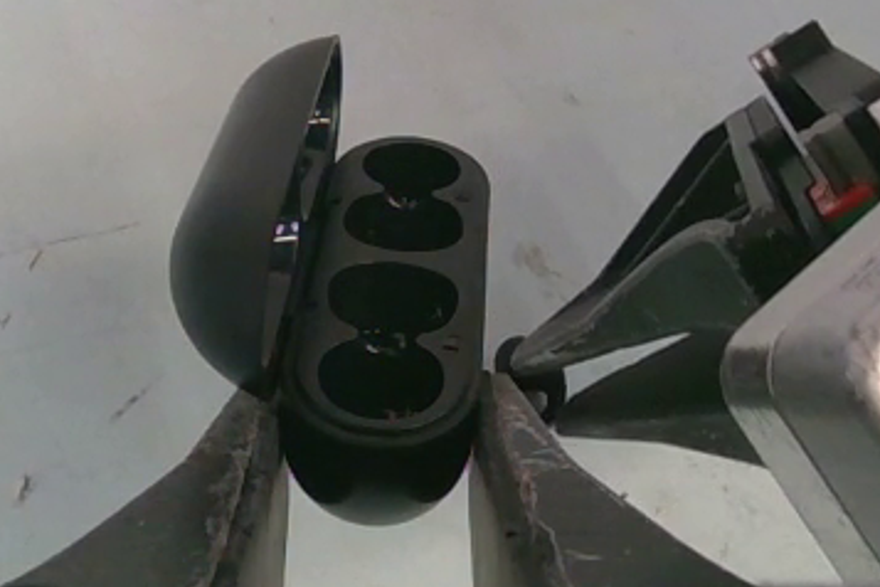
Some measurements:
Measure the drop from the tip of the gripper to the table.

10.9 centimeters.

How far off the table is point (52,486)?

0.0 centimeters.

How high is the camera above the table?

23.8 centimeters.

